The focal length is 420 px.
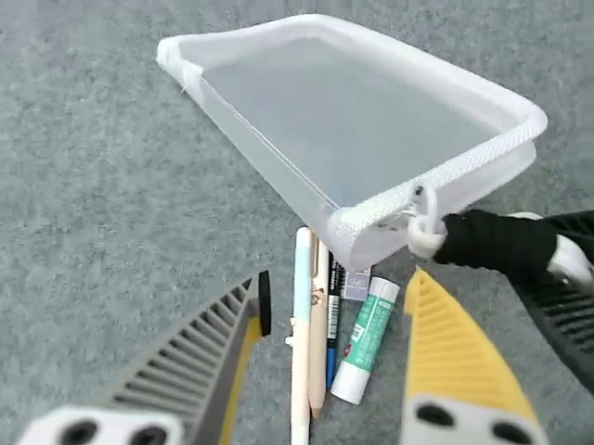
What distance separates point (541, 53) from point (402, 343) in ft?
0.878

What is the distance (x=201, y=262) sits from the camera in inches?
11.11

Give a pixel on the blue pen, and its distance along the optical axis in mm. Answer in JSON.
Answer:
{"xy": [333, 320], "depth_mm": 279}

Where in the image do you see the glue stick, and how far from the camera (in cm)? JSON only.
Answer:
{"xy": [367, 344], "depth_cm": 26.9}

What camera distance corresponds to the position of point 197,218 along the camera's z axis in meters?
0.288

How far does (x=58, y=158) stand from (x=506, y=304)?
1.076 ft

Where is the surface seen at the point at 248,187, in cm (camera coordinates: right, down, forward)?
(-2.8, -2.2, 29.7)

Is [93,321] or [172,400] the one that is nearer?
[172,400]

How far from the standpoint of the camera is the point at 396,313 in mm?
292

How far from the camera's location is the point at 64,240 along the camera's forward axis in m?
0.274

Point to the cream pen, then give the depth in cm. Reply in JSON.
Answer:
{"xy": [303, 335], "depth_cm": 27.2}

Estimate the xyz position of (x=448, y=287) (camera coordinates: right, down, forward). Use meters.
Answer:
(0.115, 0.050, 0.301)

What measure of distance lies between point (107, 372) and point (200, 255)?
0.090 metres

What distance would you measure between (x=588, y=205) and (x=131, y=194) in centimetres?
34.2

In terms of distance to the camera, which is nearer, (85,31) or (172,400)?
(172,400)

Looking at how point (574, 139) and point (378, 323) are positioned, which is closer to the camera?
point (378, 323)

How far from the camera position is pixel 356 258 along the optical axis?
0.164 m

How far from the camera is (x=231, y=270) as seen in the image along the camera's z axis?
0.284 m

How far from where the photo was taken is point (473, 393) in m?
0.081

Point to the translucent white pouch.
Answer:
(371, 130)

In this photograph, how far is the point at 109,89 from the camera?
29.9cm
